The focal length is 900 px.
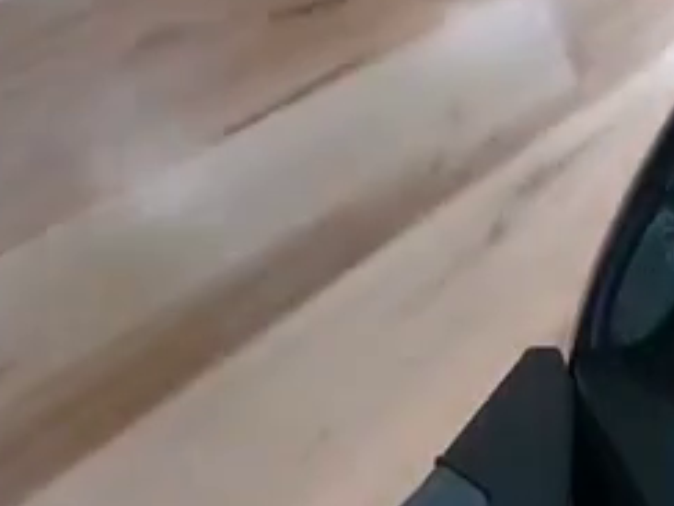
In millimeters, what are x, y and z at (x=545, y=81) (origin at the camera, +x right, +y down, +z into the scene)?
(66, -54, 276)

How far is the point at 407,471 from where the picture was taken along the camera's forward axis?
239mm

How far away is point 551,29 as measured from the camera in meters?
0.279

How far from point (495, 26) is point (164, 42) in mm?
105

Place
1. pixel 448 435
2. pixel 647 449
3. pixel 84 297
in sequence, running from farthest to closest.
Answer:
pixel 448 435, pixel 84 297, pixel 647 449

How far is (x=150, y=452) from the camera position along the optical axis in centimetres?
20.0

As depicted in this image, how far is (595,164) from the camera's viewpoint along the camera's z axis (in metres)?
0.289

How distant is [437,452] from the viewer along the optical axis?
0.245m

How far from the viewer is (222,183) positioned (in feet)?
0.693

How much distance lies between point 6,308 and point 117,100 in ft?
0.156

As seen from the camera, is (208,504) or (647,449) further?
(208,504)

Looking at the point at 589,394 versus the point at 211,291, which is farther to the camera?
the point at 211,291

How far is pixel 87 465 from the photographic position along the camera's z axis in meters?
0.192

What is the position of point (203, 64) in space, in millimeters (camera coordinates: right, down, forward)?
(-29, -42, 209)

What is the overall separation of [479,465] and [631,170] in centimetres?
24.9

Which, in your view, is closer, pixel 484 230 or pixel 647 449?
pixel 647 449

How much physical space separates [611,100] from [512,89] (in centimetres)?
4.9

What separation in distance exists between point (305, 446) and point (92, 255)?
0.068 meters

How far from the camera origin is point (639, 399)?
8.6cm

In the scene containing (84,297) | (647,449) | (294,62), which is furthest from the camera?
(294,62)

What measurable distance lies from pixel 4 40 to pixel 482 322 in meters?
0.141

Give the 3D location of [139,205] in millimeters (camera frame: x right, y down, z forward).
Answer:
(-41, -10, 200)

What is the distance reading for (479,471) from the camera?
0.072m
